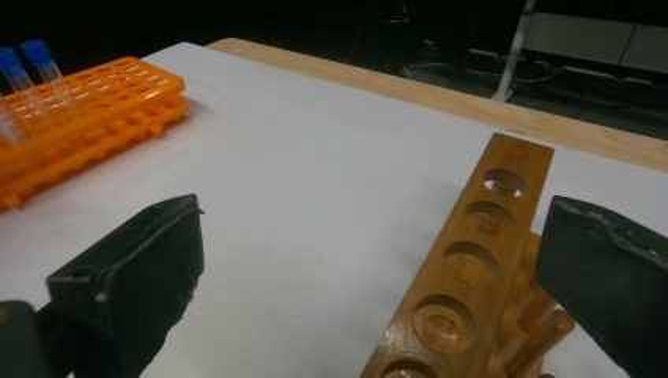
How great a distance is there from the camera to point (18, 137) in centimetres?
29.1

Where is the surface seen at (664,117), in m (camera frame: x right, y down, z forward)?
(1.423, -0.306, 1.467)

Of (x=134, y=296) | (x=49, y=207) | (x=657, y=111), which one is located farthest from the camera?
(x=657, y=111)

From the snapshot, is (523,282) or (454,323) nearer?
(454,323)

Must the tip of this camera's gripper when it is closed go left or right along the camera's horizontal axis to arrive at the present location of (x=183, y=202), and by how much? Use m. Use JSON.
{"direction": "left", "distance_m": 0.043}

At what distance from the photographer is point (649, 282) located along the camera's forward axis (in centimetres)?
6.0

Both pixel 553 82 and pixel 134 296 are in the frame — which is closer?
pixel 134 296

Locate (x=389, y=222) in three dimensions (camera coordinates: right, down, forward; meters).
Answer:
(0.045, 0.027, 0.273)

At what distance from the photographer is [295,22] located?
155.3 cm

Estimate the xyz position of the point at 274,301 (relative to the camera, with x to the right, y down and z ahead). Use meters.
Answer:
(-0.039, 0.075, 0.226)

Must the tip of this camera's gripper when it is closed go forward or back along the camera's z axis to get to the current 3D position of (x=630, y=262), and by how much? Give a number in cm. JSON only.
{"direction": "back", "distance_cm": 5.0}

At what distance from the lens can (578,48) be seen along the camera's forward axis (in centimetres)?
137.4

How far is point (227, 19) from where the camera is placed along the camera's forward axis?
1.440m

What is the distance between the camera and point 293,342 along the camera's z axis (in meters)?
0.205

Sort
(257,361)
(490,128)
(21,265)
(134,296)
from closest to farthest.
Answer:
(134,296) → (257,361) → (21,265) → (490,128)

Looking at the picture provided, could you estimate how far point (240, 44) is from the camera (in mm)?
627

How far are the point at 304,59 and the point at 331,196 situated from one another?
0.353 metres

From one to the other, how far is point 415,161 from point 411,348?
0.232m

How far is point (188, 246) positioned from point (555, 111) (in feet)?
6.021

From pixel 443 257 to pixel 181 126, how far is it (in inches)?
13.54

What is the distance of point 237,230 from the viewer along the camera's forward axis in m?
0.272

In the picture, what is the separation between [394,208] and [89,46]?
3.508ft

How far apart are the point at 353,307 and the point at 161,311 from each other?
16.8 cm

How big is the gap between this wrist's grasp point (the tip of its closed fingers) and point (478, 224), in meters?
0.074

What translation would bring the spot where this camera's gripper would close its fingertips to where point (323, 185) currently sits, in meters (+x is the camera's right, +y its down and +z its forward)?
(-0.017, -0.010, 0.196)

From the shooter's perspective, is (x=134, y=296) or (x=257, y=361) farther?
(x=257, y=361)

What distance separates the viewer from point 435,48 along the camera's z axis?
2.077m
